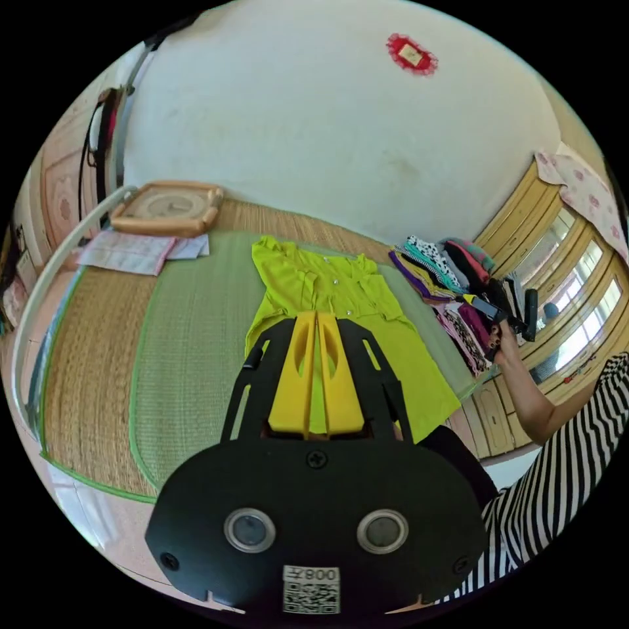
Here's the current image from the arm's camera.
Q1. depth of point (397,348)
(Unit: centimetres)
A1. 53.3 centimetres.

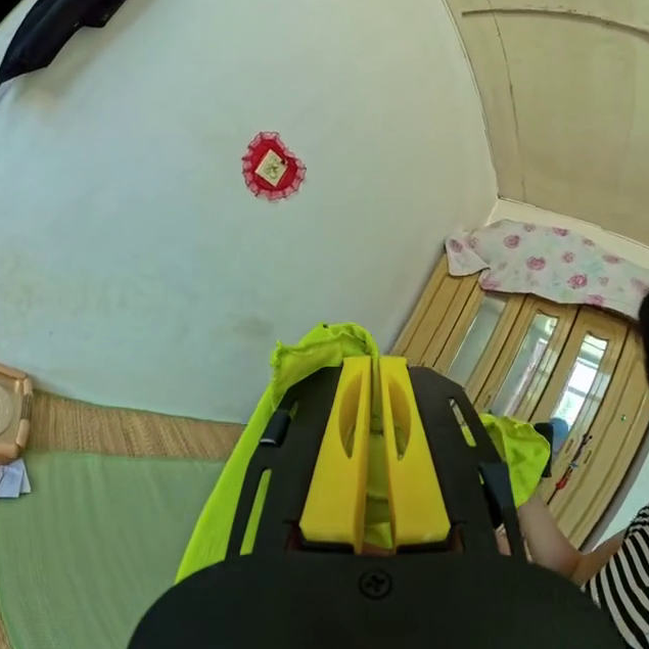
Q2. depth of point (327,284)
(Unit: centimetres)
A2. 141.2 centimetres.

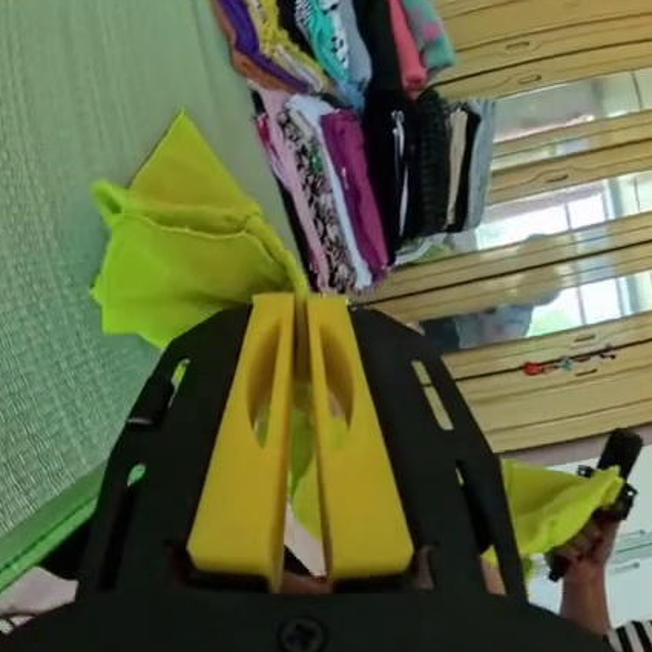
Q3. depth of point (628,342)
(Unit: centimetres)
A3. 145.9 centimetres.

